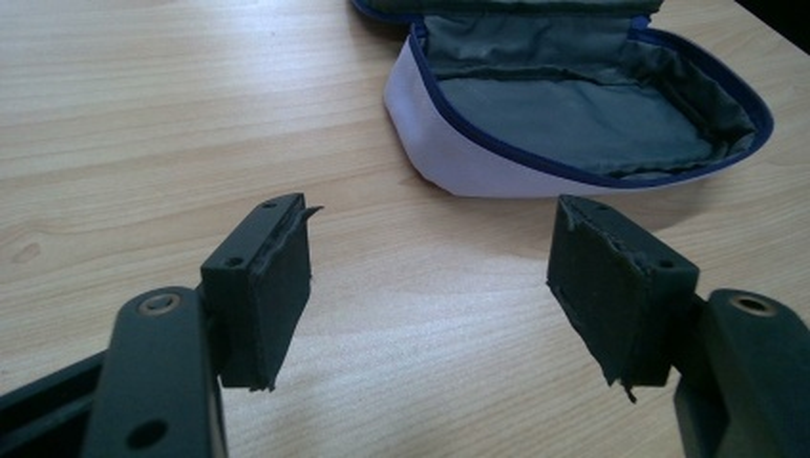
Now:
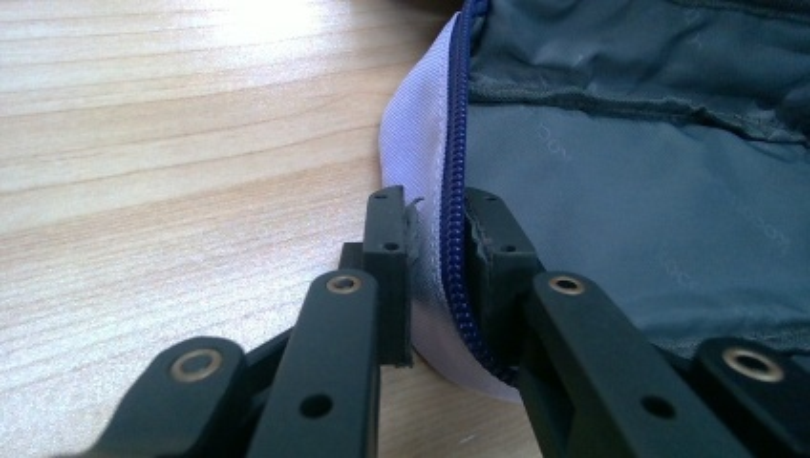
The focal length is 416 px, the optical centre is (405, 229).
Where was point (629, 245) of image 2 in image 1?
[542, 156]
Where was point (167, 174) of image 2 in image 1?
[293, 122]
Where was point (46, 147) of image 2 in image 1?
[237, 111]
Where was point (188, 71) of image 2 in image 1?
[296, 78]
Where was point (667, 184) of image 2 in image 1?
[569, 129]
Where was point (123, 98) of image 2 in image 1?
[267, 90]
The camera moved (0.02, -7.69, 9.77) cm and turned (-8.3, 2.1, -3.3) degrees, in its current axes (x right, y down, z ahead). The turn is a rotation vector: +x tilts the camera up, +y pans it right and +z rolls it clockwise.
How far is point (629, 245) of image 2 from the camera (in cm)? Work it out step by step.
In image 1: (542, 156)
Lens distortion: small
Without the rotation = (542, 156) rotated by (8.3, -2.1, 3.3) degrees = (536, 101)
Parallax in y = 101 − 245 = -144 px
Pixels from centre = 101 − 229 = -128 px
Depth = (focal length × move down − pixels from centre × move ahead) ÷ parallax = (416 × (-7.69) − (-128) × 9.77) ÷ (-144) = (-3199.04 − (-1250.56)) ÷ (-144) = -1948.48 ÷ (-144) = 13.5 cm
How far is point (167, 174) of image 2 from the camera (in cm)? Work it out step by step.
In image 1: (293, 122)
Lens distortion: small
Without the rotation = (293, 122) rotated by (8.3, -2.1, 3.3) degrees = (279, 46)
Parallax in y = 46 − 174 = -128 px
Pixels from centre = 46 − 229 = -183 px
Depth = (focal length × move down − pixels from centre × move ahead) ÷ parallax = (416 × (-7.69) − (-183) × 9.77) ÷ (-128) = (-3199.04 − (-1787.91)) ÷ (-128) = -1411.13 ÷ (-128) = 11.0 cm
